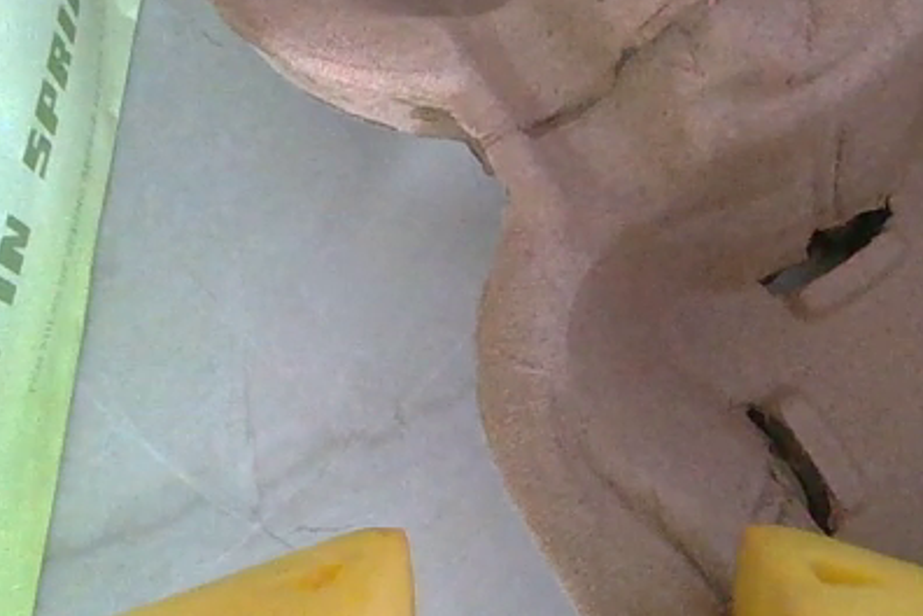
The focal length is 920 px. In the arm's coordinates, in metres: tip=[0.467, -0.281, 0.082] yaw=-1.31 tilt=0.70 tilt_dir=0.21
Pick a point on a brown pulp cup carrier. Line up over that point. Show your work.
Brown pulp cup carrier: pixel (896, 124)
Where the gripper would land: (572, 578)
Error right in the image ≈ 0.040 m
Error up in the image ≈ 0.050 m
Image right, in the arm's axes = (cos(yaw), sin(yaw)) = (cos(-1.31), sin(-1.31)) = (0.258, -0.966)
Image up, in the arm's axes = (-sin(yaw), cos(yaw)) = (0.966, 0.258)
Move = error right × image right + error up × image up = 0.040 × (0.258, -0.966) + 0.050 × (0.966, 0.258) = (0.059, -0.026) m
Target = tip + move = (0.467, -0.281) + (0.059, -0.026) = (0.526, -0.307) m
Distance to move = √(0.059² + (-0.026)²) = 0.064 m
Lined up already (within 0.02 m)? 0.064 ≥ 0.02, so no
